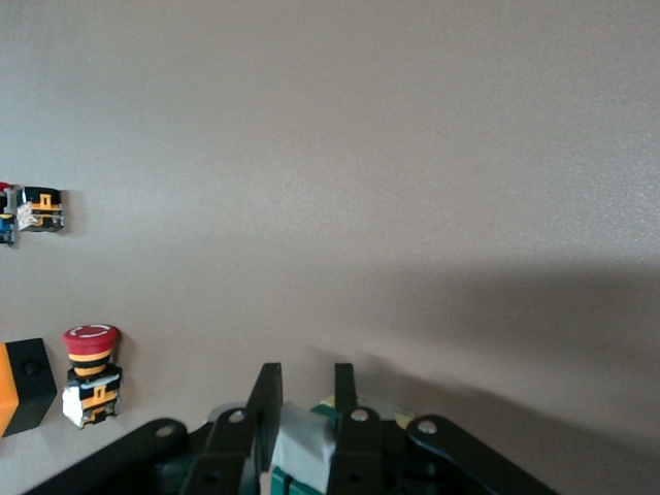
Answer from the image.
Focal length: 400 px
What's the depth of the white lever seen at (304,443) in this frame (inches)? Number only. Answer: 5.7
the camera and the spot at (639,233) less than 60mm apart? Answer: no
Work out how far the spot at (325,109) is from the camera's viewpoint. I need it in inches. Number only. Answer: 8.1
